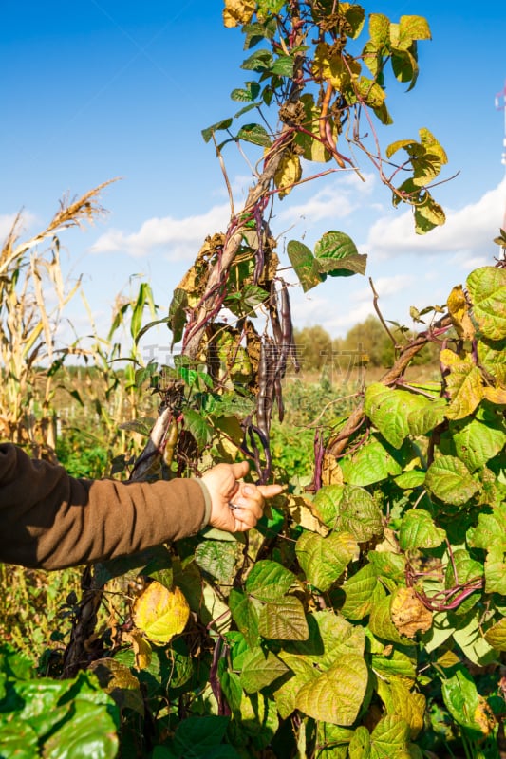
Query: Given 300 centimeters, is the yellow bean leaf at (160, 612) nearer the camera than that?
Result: Yes.
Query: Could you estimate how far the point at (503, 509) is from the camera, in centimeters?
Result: 153 centimeters.
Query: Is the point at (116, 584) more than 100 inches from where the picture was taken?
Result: No.
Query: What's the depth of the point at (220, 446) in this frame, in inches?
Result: 62 inches.
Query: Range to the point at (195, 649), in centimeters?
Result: 156 centimeters.
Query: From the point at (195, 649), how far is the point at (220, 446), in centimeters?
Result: 35 centimeters.
